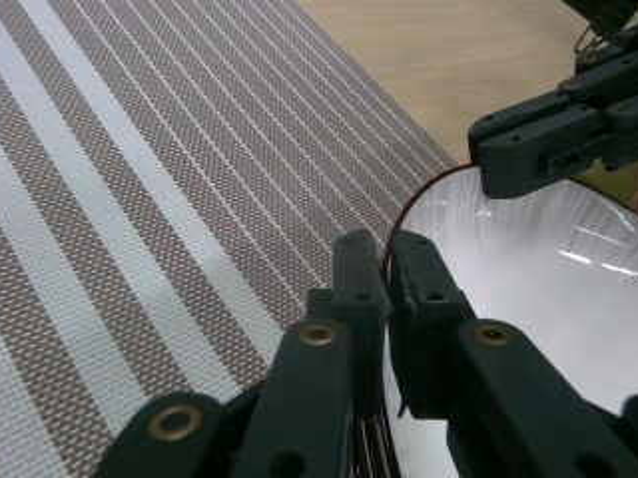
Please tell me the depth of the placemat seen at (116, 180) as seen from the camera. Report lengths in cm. 16.1 centimetres
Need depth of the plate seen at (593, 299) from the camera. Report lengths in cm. 18.4 centimetres
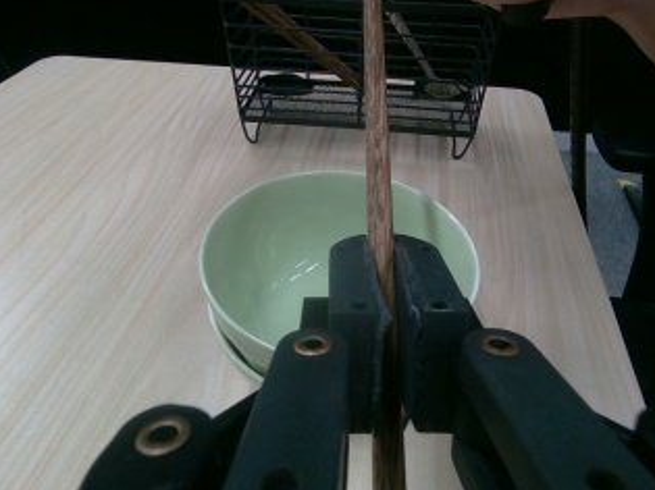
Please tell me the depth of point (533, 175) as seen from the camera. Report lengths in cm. 38.5 centimetres
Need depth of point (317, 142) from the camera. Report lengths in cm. 41.9 centimetres
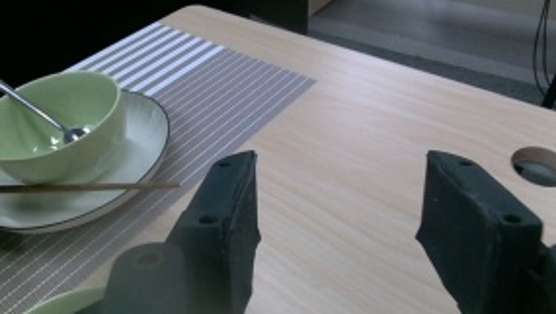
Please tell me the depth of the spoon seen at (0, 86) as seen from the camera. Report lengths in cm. 40.1 centimetres
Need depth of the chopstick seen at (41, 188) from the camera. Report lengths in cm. 35.4 centimetres
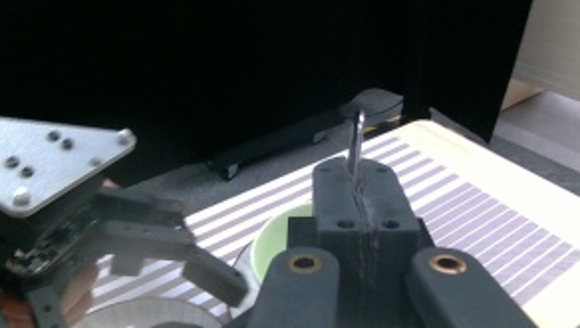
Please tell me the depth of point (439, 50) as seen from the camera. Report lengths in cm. 152.9 centimetres
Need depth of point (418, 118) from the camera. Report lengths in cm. 173.0 centimetres
